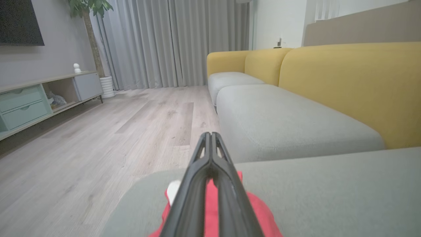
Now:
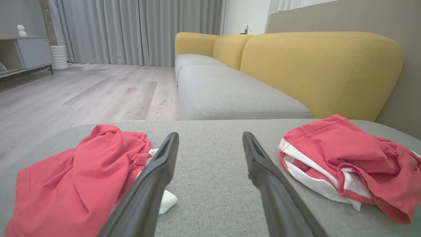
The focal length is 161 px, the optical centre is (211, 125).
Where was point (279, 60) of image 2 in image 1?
[329, 75]
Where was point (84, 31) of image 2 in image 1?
[126, 61]
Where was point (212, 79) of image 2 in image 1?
[258, 104]
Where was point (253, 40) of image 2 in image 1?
[292, 54]
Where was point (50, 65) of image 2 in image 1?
[100, 95]
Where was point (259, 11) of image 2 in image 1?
[293, 22]
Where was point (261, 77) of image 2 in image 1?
[307, 94]
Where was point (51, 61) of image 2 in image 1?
[101, 91]
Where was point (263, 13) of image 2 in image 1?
[298, 24]
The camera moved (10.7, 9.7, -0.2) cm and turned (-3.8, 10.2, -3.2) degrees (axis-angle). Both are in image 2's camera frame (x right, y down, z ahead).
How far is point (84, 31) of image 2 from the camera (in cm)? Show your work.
In image 1: (126, 61)
Lens distortion: too large to triangulate
Depth ≈ 282.4 cm
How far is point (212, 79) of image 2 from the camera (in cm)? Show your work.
In image 1: (258, 104)
Lens distortion: small
With the camera's turn undone = (258, 104) rotated by (3.8, -10.2, 3.2) degrees = (230, 96)
Disparity in x = 230 - 212 = 18 px
Pixels from centre = 230 - 211 = 19 px
Depth = (focal length * move right - pixels from centre * move ahead) / disparity = (161 * 10.7 - 19 * (-0.2)) / 18 = (1722.7 - (-3.8)) / 18 = 1726.5 / 18 = 95.9 cm
